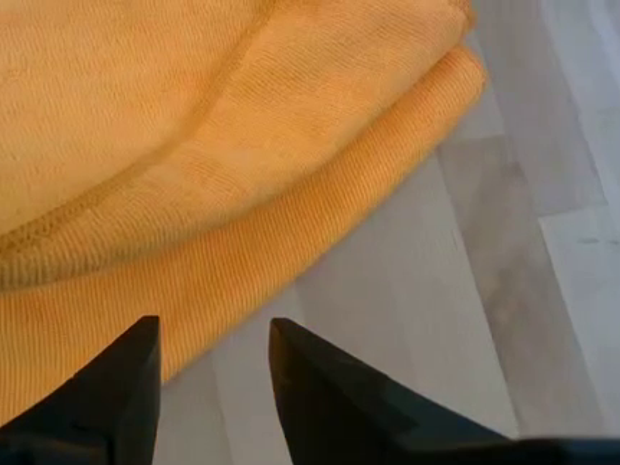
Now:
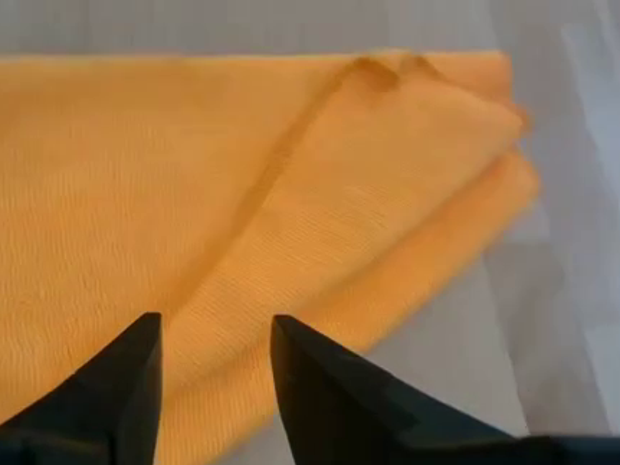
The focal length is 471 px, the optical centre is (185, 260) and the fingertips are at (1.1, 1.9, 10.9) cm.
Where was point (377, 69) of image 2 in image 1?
out of view
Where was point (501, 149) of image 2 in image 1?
[447, 45]
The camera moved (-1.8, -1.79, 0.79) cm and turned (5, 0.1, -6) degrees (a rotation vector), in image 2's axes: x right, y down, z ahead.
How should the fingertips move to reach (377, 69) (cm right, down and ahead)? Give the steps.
Match in image 1: out of view, so can't triangulate
Estimated depth ≈ 23.5 cm
Right of the camera = (x - centre x) × depth / focal length = (377 - 185) × 23.5 / 471 = 9.6 cm
Down from the camera = (y - centre y) × depth / focal length = (69 - 260) × 23.5 / 471 = -9.5 cm
Offset = (right, down, depth) - fingertips = (9.6, -9.5, 23.5) - (1.1, 1.9, 10.9) = (8.5, -11.4, 12.6) cm
Would closing now pinch that exact spot? no
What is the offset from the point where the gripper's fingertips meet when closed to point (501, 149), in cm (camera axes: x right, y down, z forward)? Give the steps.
Match in image 1: (447, 45)
Lens distortion: small
With the camera's turn undone = (447, 45) rotated by (-5, -0.1, 6) degrees = (456, 120)
Disparity in x = 456 - 501 = -45 px
Pixels from centre = 456 - 185 = 271 px
Depth = (focal length × move right - pixels from centre × move ahead) / disparity = (471 × (-1.8) - 271 × 0.79) / (-45) = (-847.8 - 214.09) / (-45) = -1061.89 / (-45) = 23.6 cm
Right of the camera ≈ 16.0 cm
Down from the camera ≈ -5.7 cm
Offset = (right, down, depth) - fingertips = (16.0, -5.7, 23.6) - (1.1, 1.9, 10.9) = (14.9, -7.6, 12.7) cm
Would closing now pinch that exact spot? no
